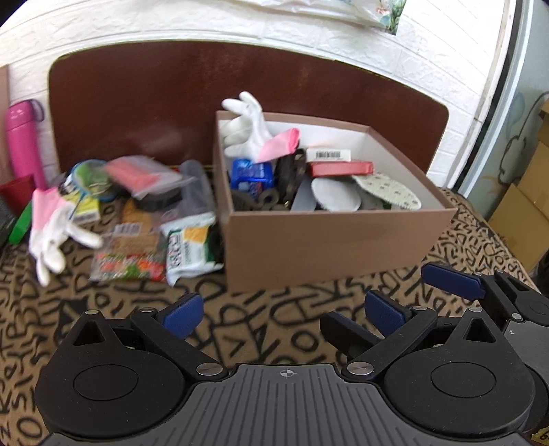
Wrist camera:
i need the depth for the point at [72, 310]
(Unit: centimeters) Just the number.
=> 20.2
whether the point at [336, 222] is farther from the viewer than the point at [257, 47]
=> No
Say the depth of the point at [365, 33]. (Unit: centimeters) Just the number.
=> 36.9
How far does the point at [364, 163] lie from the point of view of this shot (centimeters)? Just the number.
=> 36.8
